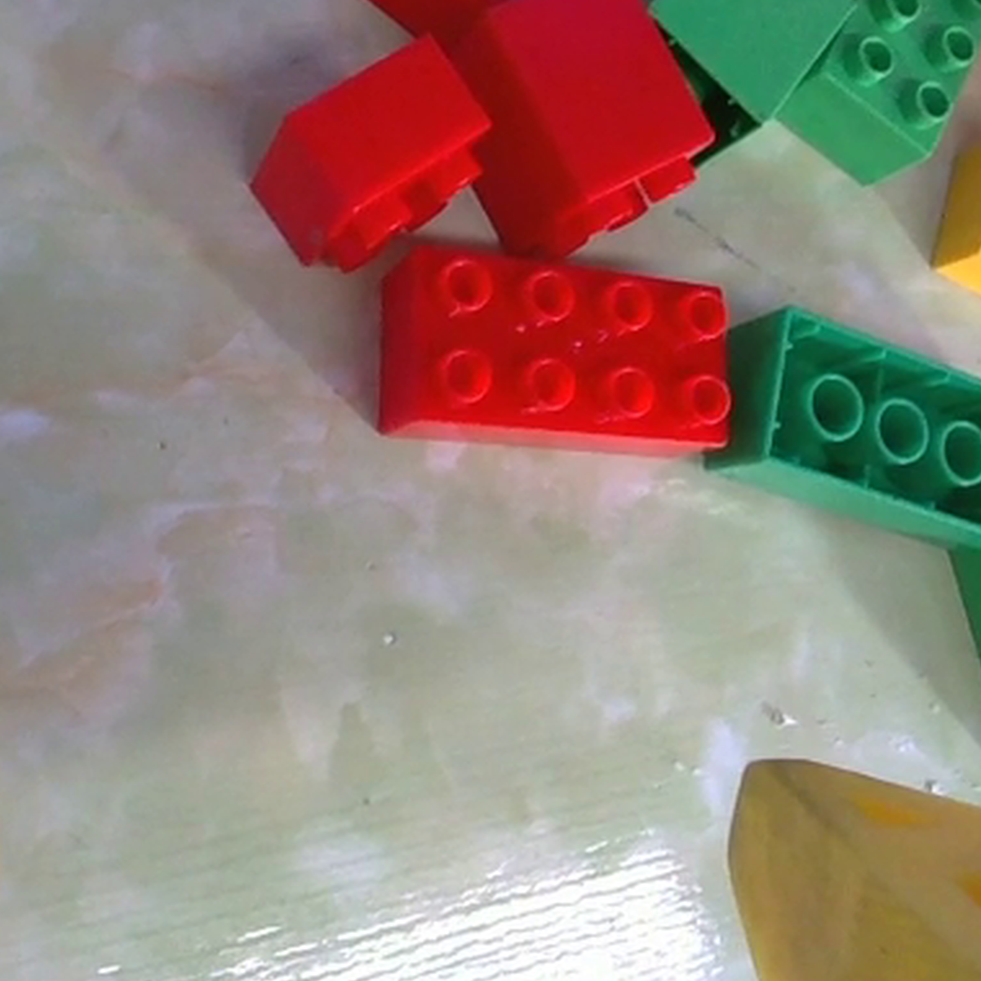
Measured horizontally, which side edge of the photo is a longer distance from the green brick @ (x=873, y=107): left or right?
Left
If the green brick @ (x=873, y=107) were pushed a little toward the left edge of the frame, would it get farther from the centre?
No
